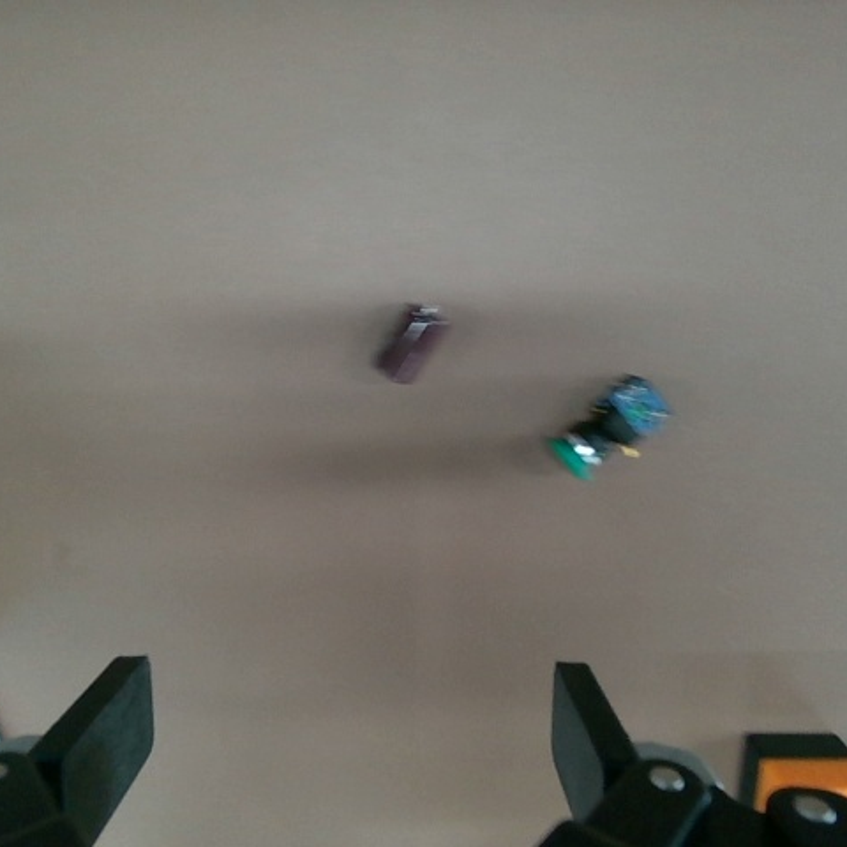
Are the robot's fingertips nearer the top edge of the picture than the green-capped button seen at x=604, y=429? No.
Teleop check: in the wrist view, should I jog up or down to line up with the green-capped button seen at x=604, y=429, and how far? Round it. Approximately 0.02 m up.
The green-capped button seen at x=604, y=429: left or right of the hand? Pretty sure it's right.
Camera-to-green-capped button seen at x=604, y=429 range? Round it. It's about 0.48 m away.
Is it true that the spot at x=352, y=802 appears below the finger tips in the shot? Yes.
